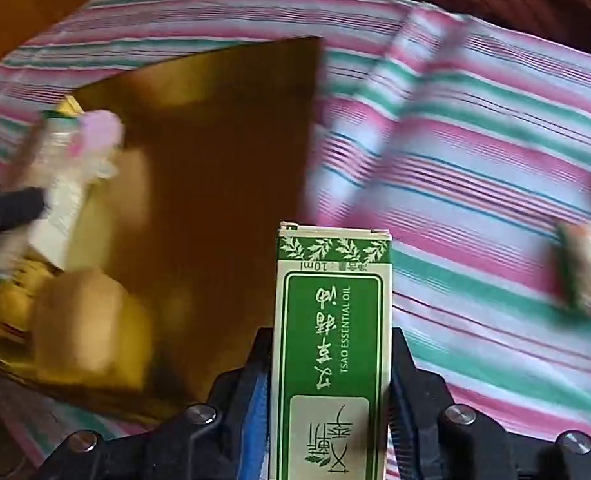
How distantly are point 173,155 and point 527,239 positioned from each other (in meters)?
0.279

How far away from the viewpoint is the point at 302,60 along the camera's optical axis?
29.7 cm

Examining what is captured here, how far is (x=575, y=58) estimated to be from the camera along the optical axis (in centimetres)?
29.3

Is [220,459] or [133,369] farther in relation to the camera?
[133,369]

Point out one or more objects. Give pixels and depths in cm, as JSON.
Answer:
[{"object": "striped cloth", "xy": [466, 183], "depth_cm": 24.7}, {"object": "green oil box", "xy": [330, 351], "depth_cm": 9.8}]

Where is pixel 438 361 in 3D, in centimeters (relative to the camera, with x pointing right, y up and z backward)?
(7.5, -6.5, -19.5)

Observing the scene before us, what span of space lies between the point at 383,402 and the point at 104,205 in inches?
11.65

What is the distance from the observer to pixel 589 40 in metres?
0.329

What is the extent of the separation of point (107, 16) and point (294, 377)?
0.745 meters

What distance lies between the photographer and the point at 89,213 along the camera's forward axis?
0.312m

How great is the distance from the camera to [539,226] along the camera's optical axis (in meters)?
0.220

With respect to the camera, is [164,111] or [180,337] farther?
[164,111]

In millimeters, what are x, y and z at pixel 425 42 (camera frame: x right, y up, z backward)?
(127, 198, -345)

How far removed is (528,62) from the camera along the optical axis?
0.297 m

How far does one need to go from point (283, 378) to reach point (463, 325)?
0.142 meters

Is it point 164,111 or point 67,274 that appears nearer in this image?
point 67,274

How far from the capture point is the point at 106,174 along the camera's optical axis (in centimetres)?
32.6

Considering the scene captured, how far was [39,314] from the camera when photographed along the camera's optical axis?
0.733 feet
